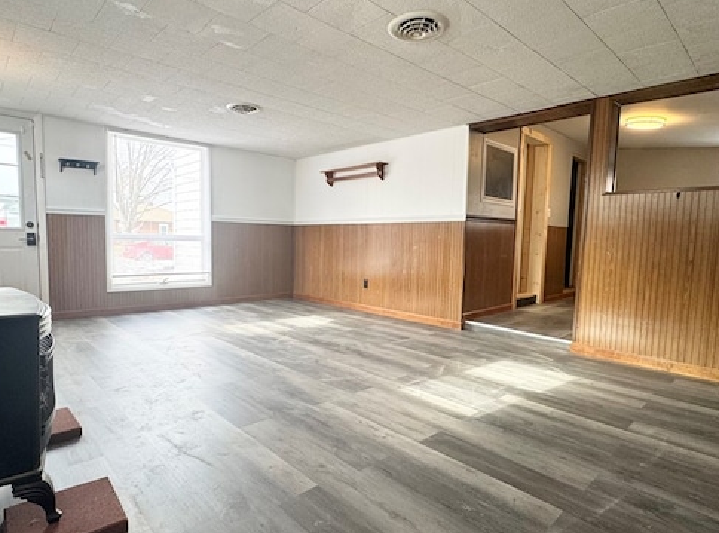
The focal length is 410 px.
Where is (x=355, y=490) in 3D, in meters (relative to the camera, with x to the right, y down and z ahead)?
(-0.02, 0.93, 1.66)

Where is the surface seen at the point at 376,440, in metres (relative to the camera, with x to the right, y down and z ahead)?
(0.08, 0.91, 2.09)

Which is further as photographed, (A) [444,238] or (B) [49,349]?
(A) [444,238]

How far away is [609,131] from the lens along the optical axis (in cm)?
383

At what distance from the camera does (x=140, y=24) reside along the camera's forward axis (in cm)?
259

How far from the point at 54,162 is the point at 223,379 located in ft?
12.7

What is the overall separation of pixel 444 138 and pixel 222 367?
377 cm

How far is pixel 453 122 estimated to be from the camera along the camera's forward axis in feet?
15.8

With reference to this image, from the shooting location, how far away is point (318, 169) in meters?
6.80

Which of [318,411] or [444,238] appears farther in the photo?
[444,238]

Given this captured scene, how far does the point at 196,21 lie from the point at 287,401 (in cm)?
248

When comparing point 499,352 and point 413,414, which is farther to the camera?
point 499,352

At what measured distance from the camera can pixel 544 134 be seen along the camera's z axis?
20.7ft

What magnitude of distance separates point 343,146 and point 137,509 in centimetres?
539

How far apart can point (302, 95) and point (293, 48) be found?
0.99m

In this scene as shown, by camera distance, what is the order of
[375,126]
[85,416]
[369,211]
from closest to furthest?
1. [85,416]
2. [375,126]
3. [369,211]

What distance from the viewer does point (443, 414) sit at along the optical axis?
2.44 meters

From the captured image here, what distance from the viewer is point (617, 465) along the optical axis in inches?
77.0

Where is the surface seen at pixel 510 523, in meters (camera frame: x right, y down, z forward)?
(0.56, 0.96, 1.51)

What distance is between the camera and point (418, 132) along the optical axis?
5.32 meters

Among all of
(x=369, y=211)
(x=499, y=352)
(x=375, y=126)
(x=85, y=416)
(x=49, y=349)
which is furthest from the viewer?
(x=369, y=211)

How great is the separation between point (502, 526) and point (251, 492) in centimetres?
98

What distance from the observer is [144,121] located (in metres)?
4.84
